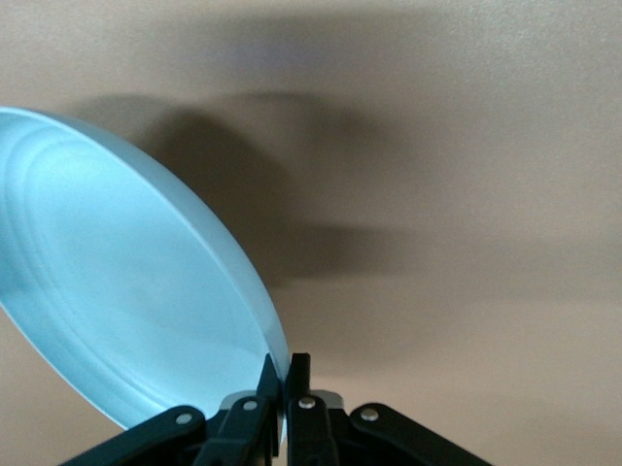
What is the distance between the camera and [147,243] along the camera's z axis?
166 mm

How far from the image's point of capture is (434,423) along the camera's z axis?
0.281 metres

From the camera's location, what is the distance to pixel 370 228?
0.215 metres

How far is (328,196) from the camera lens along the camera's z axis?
211 mm

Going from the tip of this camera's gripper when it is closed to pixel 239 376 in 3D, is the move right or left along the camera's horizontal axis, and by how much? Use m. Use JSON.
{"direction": "left", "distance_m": 0.025}

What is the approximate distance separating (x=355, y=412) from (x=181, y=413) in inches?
2.02

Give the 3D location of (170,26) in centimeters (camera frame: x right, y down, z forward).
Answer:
(-7.1, -10.3, 18.4)

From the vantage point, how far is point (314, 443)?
0.298 ft

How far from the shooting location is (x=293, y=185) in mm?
212

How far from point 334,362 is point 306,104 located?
178mm

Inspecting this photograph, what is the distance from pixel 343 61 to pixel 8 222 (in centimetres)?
17.5

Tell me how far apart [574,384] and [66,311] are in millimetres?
307

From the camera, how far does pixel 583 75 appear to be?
160 millimetres

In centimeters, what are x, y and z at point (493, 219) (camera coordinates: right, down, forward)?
(9.5, -0.8, 19.8)

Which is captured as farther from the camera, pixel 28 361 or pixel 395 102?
pixel 28 361

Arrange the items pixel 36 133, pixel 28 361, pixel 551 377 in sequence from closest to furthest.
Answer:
pixel 36 133 → pixel 551 377 → pixel 28 361

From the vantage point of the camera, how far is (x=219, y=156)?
21.2 centimetres

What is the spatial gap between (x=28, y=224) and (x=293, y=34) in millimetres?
154

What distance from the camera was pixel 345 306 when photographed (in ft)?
0.799

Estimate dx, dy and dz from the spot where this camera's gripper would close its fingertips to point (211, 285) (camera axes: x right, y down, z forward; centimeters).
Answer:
(-3.4, -3.7, 0.2)

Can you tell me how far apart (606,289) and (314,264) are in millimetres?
163

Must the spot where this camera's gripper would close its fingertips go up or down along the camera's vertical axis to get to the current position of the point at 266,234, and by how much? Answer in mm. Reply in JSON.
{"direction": "up", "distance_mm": 60}

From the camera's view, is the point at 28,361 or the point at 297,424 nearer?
the point at 297,424

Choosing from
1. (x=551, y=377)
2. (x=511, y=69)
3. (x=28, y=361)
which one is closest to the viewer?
(x=511, y=69)

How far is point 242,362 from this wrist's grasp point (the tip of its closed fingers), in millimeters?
28

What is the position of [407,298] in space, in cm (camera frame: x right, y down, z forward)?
(5.8, 4.0, 23.2)
